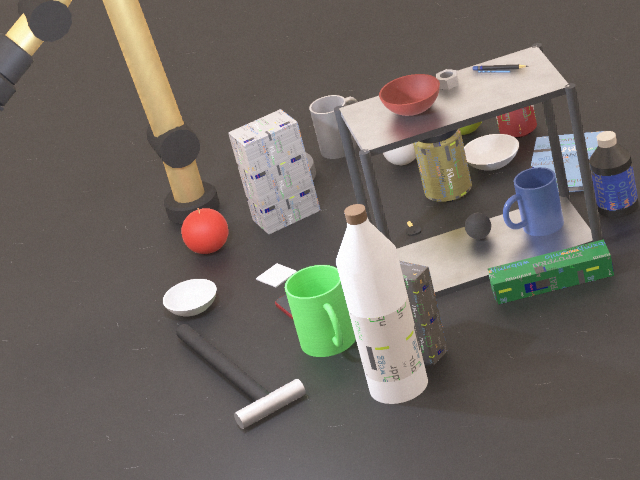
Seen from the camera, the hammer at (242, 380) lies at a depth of three hundred ten centimetres.
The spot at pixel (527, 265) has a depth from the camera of three hundred sixteen centimetres.
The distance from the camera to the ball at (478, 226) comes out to three hundred twenty-eight centimetres.
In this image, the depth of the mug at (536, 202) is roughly three hundred twenty-four centimetres.
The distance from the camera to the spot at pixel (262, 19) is four hundred twenty-one centimetres.
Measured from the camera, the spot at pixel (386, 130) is three hundred ten centimetres away.
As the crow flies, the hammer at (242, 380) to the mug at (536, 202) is fifty-five centimetres.
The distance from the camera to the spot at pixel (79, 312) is three hundred forty-one centimetres.
